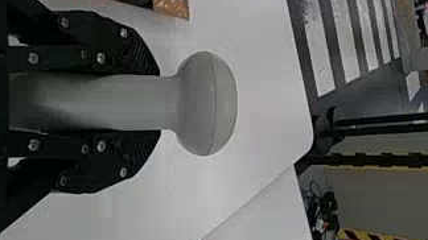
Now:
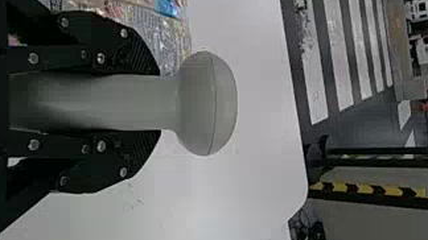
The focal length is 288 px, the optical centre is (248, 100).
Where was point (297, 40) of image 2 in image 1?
[300, 11]
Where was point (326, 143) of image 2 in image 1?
[334, 114]
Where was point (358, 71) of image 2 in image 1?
[364, 44]
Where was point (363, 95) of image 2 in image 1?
[370, 67]
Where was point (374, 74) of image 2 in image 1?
[380, 46]
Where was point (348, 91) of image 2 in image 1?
[354, 63]
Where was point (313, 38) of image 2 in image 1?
[316, 10]
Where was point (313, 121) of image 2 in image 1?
[320, 94]
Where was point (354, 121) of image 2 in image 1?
[362, 94]
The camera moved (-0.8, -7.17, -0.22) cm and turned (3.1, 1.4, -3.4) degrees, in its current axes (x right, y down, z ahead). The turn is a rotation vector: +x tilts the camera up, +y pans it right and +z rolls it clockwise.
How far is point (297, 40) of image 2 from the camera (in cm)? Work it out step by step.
Match in image 1: (300, 11)
Lens distortion: small
Corrected for the turn = (300, 11) rotated by (-3.1, -1.4, 3.4) degrees = (297, 31)
Parallax in y = 31 − 40 = -9 px, too small to triangulate
Depth by eye ≈ 236.5 cm
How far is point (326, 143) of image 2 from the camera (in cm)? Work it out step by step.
Match in image 1: (334, 114)
Lens distortion: small
Corrected for the turn = (334, 114) rotated by (-3.1, -1.4, 3.4) degrees = (325, 134)
Parallax in y = 134 − 143 = -9 px, too small to triangulate
Depth by eye ≈ 264.5 cm
